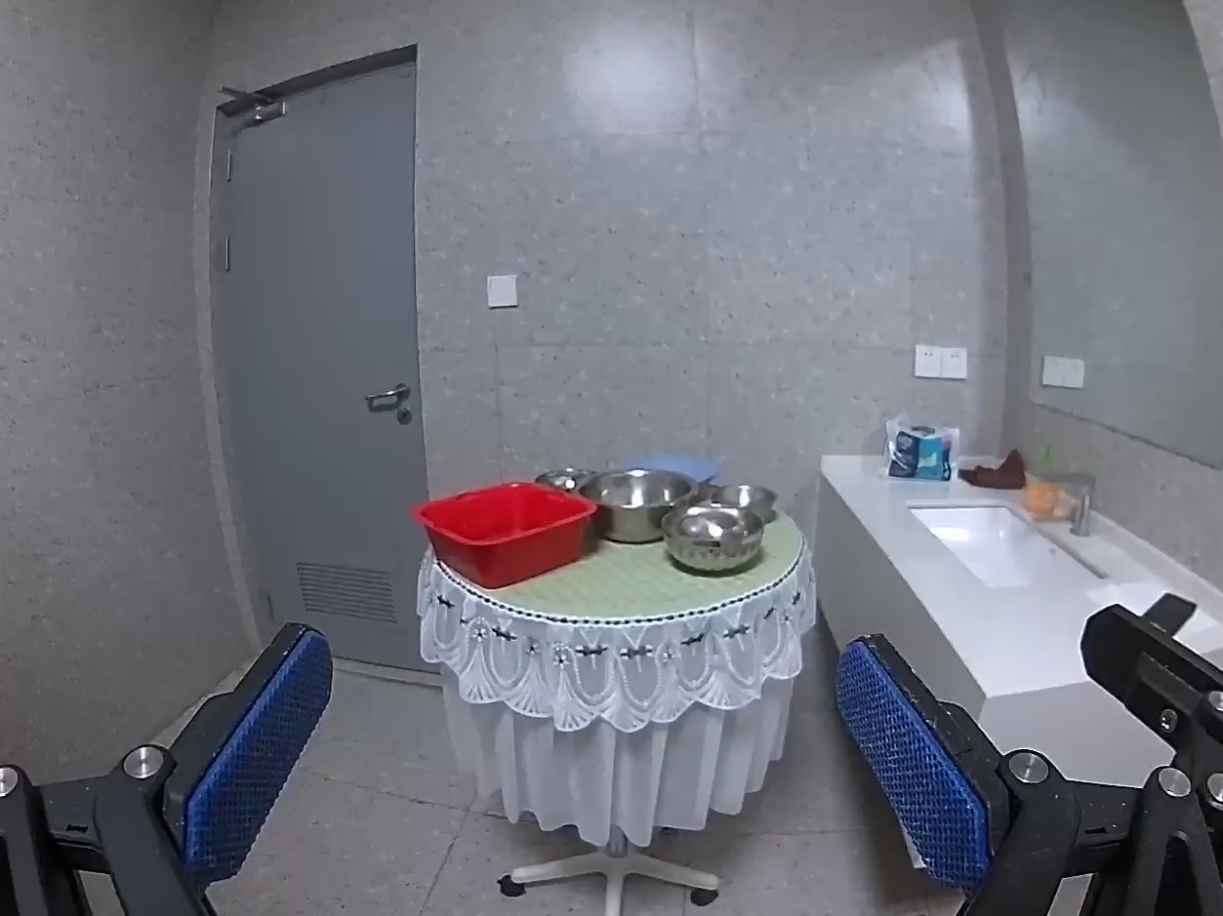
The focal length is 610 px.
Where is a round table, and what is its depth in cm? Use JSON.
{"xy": [581, 591], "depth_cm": 78.9}
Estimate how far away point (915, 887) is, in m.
0.927
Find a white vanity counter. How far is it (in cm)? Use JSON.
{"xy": [970, 607], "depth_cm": 76.0}
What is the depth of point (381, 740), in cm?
165.4
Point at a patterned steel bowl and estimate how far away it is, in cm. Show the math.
Location: (713, 537)
Edge pixels: (663, 538), (764, 538)
Apparent size = 764 - 663 = 101 px
Real size ≈ 14.3 cm
Depth = focal length · real size / apparent size = 610 · 14.3 / 101 = 86.4 cm
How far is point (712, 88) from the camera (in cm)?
143.8
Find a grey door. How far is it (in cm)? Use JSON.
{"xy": [320, 365], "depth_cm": 187.9}
